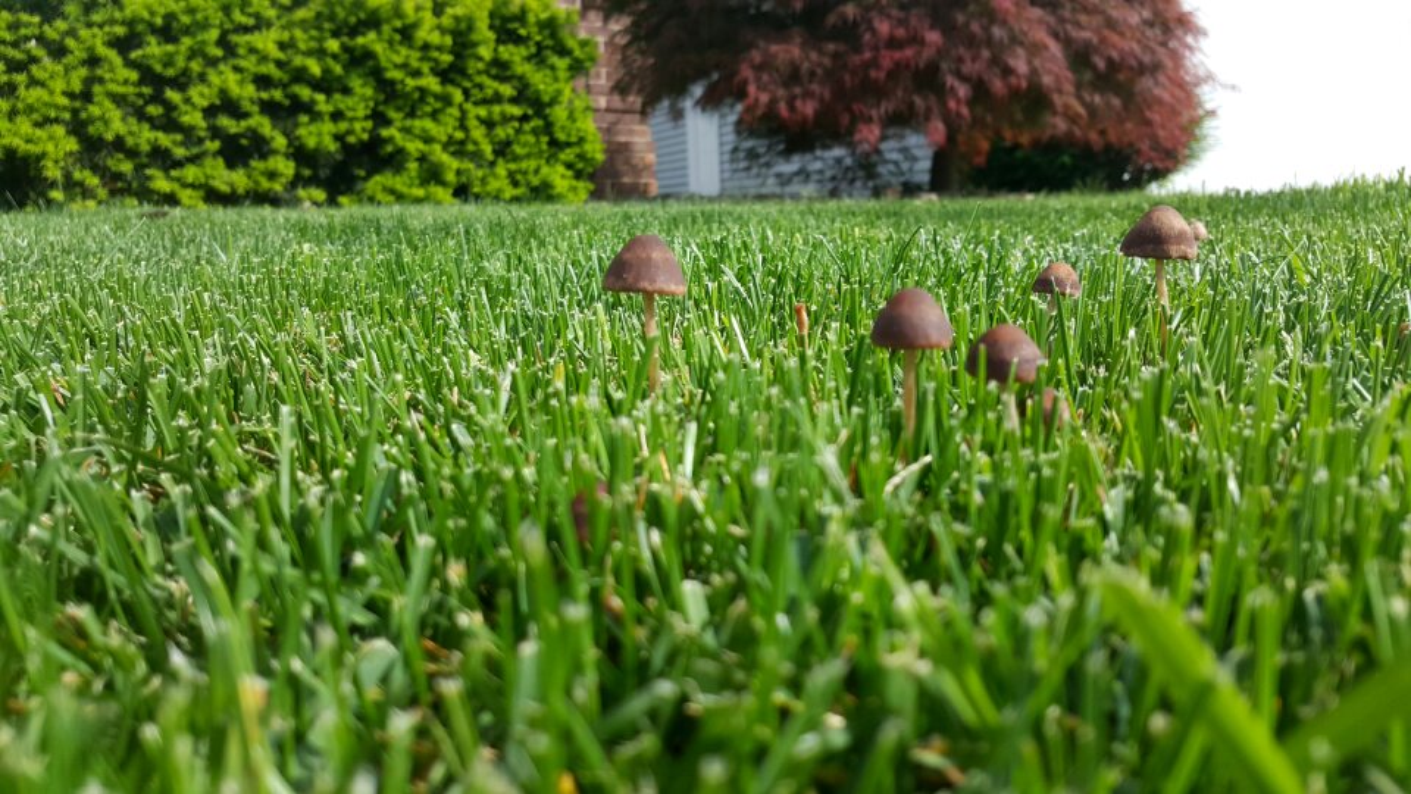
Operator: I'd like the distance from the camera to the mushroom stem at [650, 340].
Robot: 42.8 cm
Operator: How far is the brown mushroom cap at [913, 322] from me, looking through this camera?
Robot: 37.9 cm
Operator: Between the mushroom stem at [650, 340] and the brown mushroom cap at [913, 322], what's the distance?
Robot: 8.3 cm
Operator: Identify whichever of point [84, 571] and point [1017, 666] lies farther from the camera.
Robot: point [84, 571]
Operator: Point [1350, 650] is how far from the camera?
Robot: 29.5 cm
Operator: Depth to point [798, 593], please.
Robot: 29.6 cm
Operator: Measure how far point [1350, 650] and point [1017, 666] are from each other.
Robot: 6.9 cm
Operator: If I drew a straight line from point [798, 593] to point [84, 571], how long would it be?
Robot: 16.3 cm
